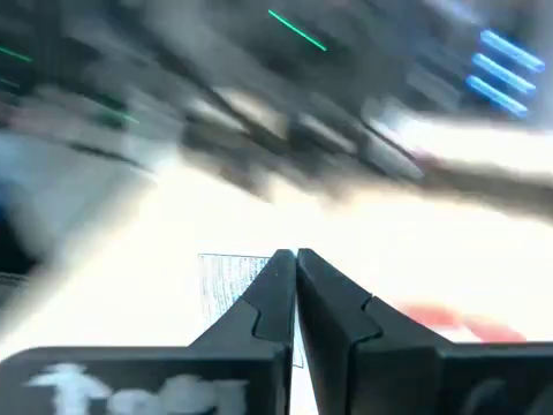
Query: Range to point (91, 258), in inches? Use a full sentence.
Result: Point (91, 258) is at a depth of 23.8 inches.
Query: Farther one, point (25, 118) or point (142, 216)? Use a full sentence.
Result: Given point (25, 118) and point (142, 216), the farther one from the lens is point (25, 118).
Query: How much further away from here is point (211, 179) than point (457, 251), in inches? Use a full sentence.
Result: The extra depth of point (211, 179) over point (457, 251) is 6.8 inches.
